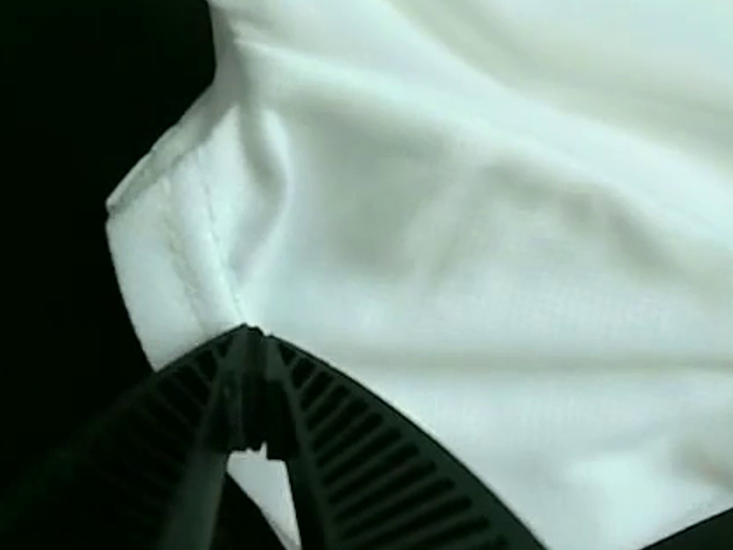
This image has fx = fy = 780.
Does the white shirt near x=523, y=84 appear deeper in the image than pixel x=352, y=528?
Yep
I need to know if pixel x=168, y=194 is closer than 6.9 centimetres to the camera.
Nope
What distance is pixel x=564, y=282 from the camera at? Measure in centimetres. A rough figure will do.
It's 15 centimetres away.
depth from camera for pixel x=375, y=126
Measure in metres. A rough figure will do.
That's 0.13 metres.
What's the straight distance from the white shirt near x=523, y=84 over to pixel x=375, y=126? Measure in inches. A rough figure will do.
Close to 1 inch.
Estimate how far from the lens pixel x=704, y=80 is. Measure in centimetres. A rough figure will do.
Roughly 15 centimetres from the viewpoint.
